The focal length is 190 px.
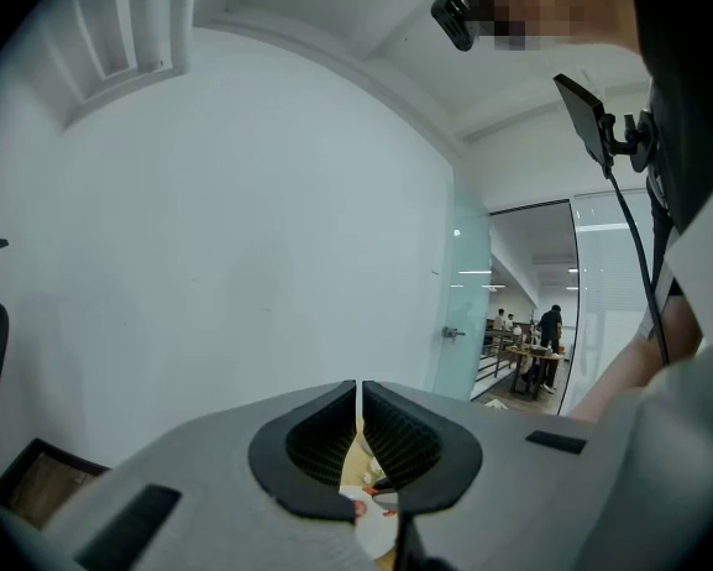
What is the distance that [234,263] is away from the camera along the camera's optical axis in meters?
0.606

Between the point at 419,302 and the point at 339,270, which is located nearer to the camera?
the point at 339,270

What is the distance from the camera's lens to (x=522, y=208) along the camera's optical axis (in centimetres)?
146.0

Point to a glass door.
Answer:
[467, 309]

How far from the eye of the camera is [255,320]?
2.111 feet

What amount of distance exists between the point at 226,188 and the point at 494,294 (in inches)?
183.69

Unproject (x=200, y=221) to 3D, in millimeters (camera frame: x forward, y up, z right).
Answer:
(536, 230, -553)

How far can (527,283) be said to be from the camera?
3.365 metres

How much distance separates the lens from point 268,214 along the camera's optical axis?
0.671 metres

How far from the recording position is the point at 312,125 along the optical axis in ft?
2.467

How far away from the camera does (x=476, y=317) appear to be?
1.453 meters

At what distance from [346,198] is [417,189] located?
58.1cm

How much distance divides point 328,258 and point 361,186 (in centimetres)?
43.9

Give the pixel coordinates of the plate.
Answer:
(371, 525)

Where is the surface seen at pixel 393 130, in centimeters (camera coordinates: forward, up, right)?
(105.6, 106.3, 25.0)

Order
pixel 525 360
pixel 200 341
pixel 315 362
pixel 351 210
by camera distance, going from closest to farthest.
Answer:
1. pixel 200 341
2. pixel 315 362
3. pixel 351 210
4. pixel 525 360

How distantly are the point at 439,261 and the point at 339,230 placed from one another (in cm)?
79.8

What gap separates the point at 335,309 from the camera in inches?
32.63

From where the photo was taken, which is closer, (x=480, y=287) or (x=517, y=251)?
(x=480, y=287)
